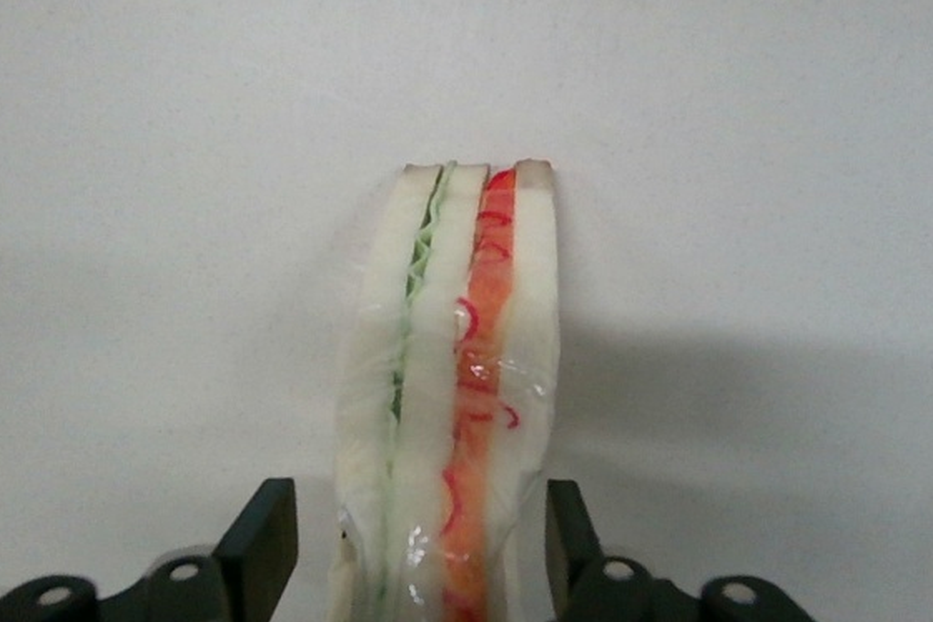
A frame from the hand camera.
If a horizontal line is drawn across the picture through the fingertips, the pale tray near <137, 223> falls above it.
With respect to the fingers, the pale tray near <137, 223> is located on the left.
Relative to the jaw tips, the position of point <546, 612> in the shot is lower.
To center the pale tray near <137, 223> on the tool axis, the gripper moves 9.7cm left and 6.8cm up.
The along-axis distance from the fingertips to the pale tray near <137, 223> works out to 5.9cm.
